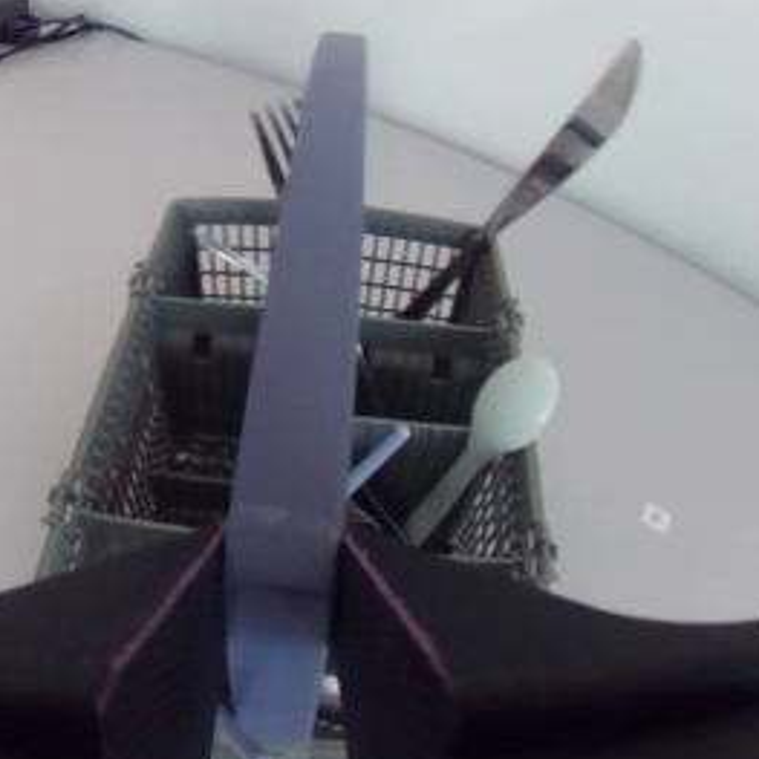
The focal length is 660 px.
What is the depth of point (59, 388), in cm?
37.1
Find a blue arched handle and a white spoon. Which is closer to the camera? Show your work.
Blue arched handle: at (313, 284), depth ≈ 11.7 cm
White spoon: at (503, 414), depth ≈ 21.7 cm
Comparison: 11.7 < 21.7
Closer: blue arched handle
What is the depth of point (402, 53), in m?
0.553
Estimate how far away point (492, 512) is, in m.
0.224
